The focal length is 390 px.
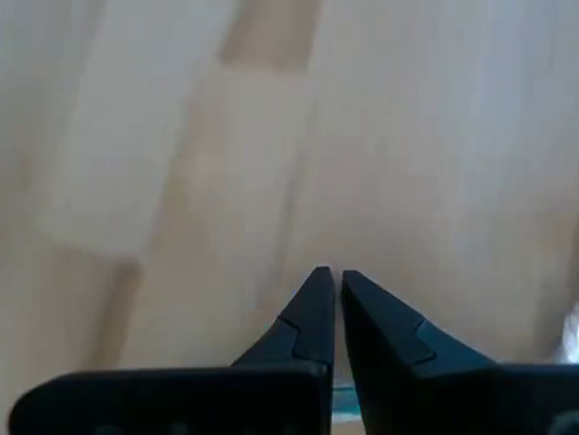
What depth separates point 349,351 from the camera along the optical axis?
9.4 centimetres

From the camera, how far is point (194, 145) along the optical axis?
0.119 metres

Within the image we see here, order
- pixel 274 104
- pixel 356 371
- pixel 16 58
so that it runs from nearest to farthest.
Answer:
pixel 356 371, pixel 274 104, pixel 16 58

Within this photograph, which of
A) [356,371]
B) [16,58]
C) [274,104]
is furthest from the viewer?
[16,58]

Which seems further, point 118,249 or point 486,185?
point 118,249

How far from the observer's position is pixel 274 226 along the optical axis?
11.0 centimetres

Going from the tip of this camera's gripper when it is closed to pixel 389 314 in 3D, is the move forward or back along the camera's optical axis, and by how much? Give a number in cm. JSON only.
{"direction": "back", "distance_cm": 3.3}

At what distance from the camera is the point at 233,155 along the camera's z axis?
0.116 metres

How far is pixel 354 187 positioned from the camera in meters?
0.106

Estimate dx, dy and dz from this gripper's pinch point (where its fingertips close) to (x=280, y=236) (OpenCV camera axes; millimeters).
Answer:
(-19, -13, 0)

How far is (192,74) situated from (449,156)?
3.16 inches

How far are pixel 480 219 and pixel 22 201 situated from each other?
13.7cm

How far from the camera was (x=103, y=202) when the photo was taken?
123mm

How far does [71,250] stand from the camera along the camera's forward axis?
12.2 centimetres

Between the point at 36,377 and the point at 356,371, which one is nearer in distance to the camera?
the point at 356,371

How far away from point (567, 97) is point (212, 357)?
0.116m

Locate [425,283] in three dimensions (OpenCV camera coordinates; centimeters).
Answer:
(3.5, 1.7, 9.8)

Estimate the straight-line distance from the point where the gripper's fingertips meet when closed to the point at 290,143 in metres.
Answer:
0.043

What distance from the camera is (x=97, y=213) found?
122 mm

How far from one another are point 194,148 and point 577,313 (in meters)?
0.109

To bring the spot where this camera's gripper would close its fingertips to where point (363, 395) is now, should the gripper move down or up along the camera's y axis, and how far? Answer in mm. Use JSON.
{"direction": "down", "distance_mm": 19}

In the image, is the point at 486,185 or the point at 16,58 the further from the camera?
the point at 16,58

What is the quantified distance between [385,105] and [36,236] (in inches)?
4.45

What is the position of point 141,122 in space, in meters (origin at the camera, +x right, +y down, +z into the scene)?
(-0.046, -0.029, 0.124)

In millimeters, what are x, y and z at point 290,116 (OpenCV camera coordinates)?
(0, -29, 113)

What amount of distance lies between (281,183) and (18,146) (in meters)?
0.090

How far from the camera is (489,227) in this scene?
9.6cm
